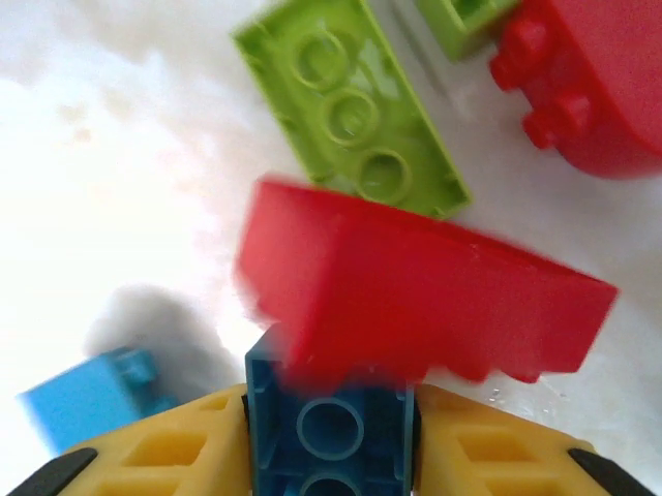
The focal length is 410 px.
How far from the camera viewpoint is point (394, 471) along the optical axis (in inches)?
2.99

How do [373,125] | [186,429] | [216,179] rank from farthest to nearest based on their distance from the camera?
[216,179] > [373,125] > [186,429]

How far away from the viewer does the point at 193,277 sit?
0.12 m

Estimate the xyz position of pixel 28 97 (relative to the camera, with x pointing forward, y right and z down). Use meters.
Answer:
(0.125, -0.094, -0.048)

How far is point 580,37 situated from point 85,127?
0.13 m

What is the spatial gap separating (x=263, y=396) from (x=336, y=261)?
36mm

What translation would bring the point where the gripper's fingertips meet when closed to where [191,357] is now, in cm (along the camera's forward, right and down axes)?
(3.1, -4.3, -0.3)

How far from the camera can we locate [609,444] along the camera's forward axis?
0.10 meters

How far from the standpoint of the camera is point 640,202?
0.324 ft

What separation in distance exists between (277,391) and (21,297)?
0.11 m

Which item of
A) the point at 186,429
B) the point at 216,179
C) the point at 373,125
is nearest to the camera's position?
the point at 186,429

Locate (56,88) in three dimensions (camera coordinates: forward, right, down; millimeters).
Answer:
(123, -84, -50)

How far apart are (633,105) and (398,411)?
6.9 centimetres

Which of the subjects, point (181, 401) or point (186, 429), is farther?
point (181, 401)

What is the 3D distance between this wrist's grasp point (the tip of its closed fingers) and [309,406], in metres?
0.02

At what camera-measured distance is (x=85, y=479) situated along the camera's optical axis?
56 mm

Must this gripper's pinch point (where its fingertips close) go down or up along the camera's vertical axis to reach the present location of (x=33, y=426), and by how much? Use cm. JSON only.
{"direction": "down", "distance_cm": 2.4}

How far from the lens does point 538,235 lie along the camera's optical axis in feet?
0.34

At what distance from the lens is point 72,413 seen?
9.7cm

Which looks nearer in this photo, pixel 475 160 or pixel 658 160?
pixel 658 160

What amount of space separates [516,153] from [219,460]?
0.10 metres

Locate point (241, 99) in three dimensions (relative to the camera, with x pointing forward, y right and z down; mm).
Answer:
(113, -25, -43)

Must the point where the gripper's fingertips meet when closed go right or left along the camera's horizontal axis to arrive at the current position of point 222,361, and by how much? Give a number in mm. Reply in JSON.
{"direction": "left", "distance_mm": 33}

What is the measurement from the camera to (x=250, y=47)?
0.327 ft

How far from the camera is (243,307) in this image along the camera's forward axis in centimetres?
12.0

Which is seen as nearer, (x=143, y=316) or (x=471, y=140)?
(x=471, y=140)

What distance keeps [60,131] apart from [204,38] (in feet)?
0.18
